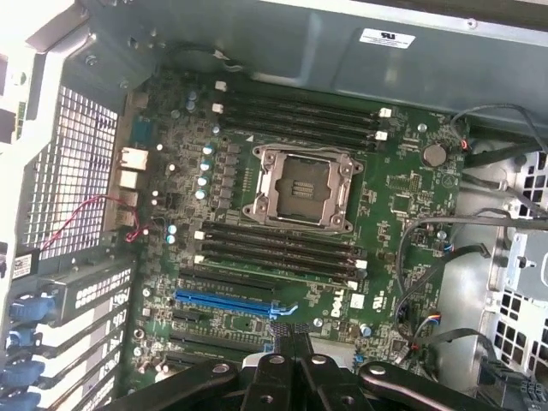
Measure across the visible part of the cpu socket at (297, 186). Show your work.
Actual size ≈ 8.4 cm
Opposite edges: (258, 180), (348, 195)
Apparent size = √((348 - 258)² + (195 - 180)²) = 91 px
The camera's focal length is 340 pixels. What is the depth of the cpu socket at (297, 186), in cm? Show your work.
Depth = focal length · actual size / apparent size = 340 · 8.4 / 91 = 31.4 cm
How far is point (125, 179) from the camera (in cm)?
29.2
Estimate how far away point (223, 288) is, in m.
0.32
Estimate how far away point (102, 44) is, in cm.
20.0
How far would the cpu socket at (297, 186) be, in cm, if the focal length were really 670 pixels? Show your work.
Depth = focal length · actual size / apparent size = 670 · 8.4 / 91 = 61.8 cm
